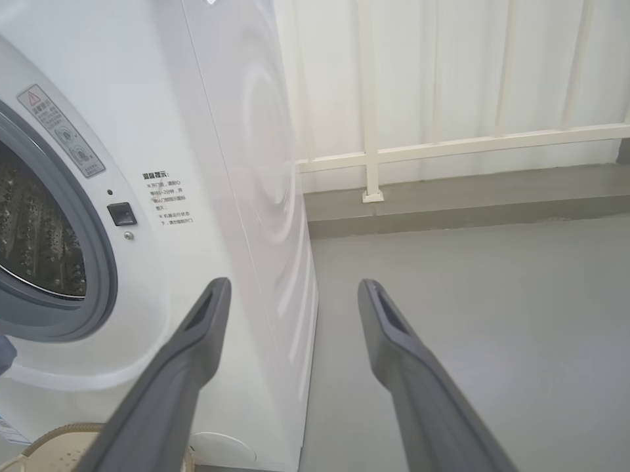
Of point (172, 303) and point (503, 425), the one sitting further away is point (503, 425).
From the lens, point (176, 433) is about 5.9 centimetres away.
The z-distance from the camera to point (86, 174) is 27.8 centimetres.
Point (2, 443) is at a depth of 58.2 centimetres.
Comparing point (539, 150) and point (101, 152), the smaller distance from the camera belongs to point (101, 152).
